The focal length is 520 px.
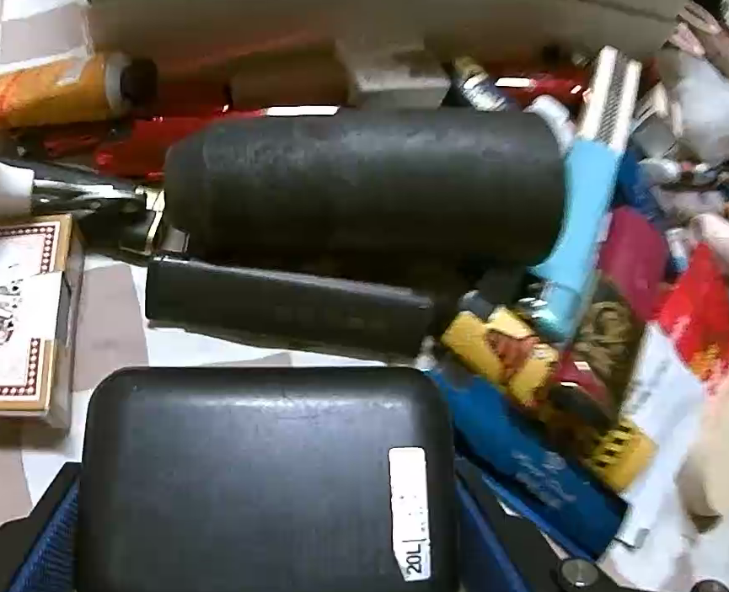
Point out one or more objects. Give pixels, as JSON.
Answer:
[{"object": "matt black foam-like roller", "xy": [364, 184]}]

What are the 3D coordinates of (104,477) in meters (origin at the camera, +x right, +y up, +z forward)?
(-0.049, -0.035, 0.086)

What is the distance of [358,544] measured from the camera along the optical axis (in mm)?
86

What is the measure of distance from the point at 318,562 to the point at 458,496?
0.099ft

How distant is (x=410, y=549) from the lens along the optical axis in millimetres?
86

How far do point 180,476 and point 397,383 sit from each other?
4.6 centimetres

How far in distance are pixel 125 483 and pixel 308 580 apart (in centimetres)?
3.9

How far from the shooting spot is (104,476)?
8.6 cm

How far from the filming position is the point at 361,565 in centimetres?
8.4

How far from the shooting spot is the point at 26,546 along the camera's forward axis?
66 millimetres

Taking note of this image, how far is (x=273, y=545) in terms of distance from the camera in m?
0.09

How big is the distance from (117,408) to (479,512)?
0.244 feet

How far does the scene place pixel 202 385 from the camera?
9.9 cm

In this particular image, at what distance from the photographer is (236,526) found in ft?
0.28

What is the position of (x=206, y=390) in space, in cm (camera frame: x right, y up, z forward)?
(-3.1, -1.9, 9.8)
